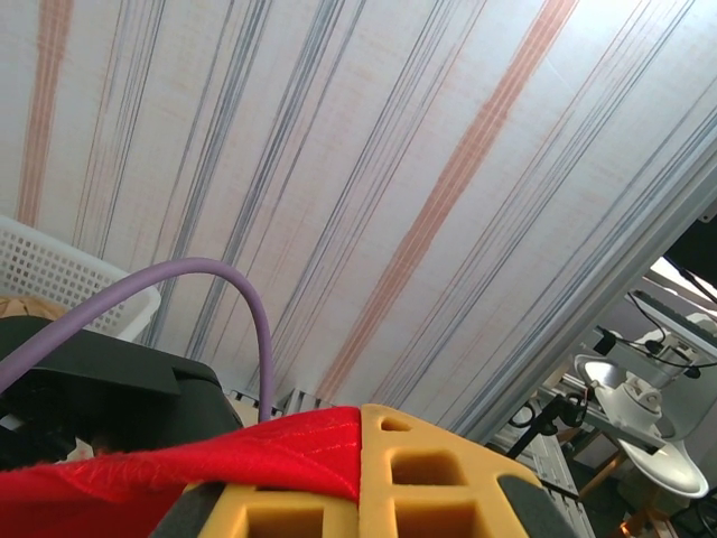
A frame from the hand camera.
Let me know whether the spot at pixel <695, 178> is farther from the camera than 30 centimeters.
Yes
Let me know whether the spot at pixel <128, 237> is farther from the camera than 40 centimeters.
Yes
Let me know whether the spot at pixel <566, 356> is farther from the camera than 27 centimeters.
Yes
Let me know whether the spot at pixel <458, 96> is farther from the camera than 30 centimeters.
Yes
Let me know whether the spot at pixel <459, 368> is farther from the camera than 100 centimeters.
No
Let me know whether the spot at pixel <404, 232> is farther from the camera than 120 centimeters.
No
